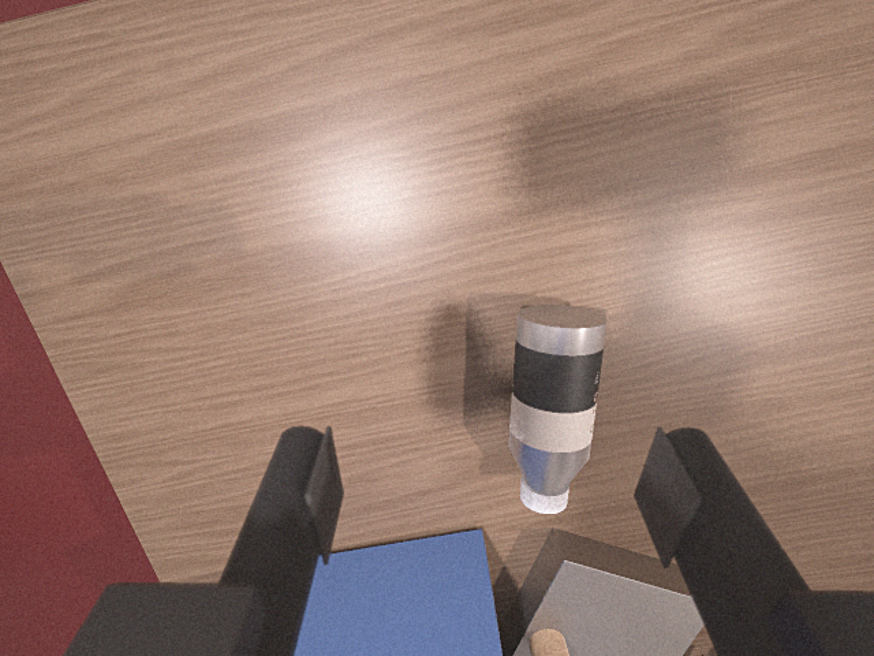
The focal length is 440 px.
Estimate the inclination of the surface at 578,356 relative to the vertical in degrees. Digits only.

81

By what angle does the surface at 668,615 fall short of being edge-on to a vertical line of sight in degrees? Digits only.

90

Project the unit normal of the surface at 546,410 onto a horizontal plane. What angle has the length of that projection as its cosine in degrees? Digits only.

67

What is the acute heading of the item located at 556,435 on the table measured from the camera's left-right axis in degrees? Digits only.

89

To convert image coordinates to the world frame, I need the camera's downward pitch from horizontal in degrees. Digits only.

73

